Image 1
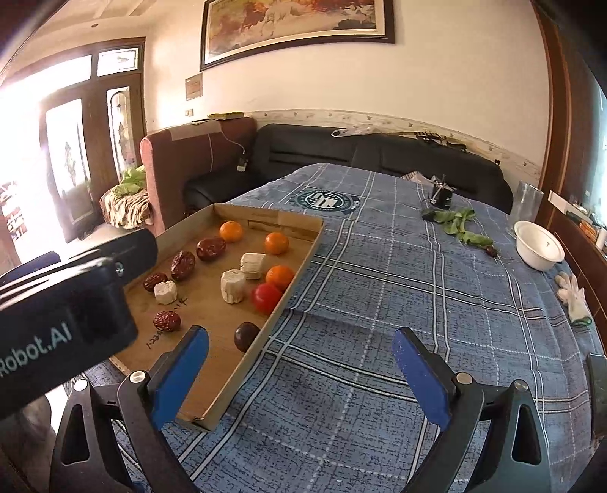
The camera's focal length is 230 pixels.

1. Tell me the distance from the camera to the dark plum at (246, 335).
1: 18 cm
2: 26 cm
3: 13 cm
1
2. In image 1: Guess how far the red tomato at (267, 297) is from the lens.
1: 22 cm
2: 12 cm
1
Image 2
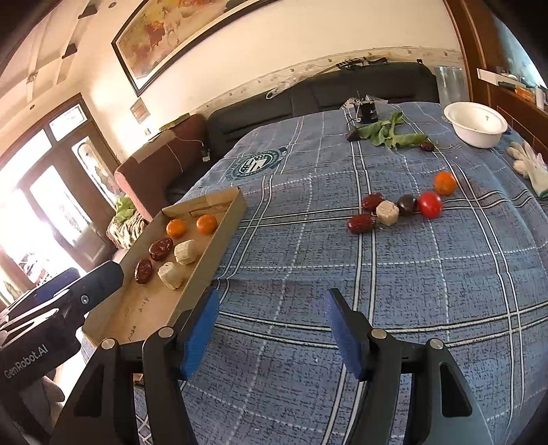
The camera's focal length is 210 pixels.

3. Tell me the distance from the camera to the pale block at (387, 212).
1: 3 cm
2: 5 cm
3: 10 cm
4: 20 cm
4
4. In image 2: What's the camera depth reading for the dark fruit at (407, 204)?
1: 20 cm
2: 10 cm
1
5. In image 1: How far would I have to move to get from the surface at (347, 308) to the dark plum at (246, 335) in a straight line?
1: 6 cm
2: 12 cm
2
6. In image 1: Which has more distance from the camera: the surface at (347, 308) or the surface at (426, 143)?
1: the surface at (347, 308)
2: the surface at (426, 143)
2
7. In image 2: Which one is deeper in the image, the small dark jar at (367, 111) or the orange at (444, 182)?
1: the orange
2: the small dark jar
2
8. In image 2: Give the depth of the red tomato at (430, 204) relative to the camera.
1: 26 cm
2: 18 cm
2
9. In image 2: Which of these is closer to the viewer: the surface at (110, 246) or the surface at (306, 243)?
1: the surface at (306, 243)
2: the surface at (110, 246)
1
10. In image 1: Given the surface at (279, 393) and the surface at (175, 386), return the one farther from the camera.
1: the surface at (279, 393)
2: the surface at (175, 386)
1
